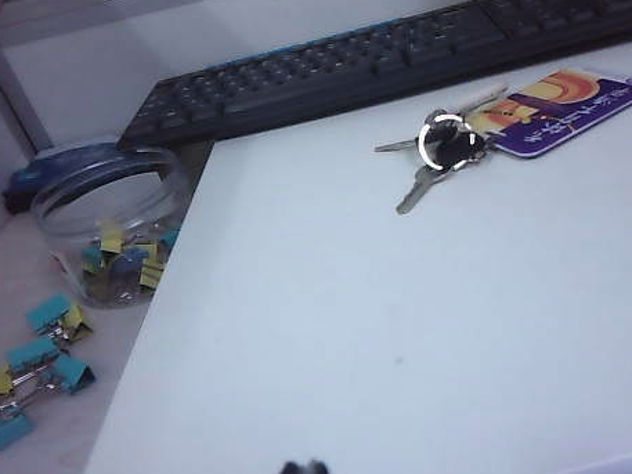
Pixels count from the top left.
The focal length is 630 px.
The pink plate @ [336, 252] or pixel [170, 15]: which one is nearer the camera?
The camera can't see the pink plate from here.
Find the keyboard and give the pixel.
[400, 57]
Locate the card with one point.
[566, 112]
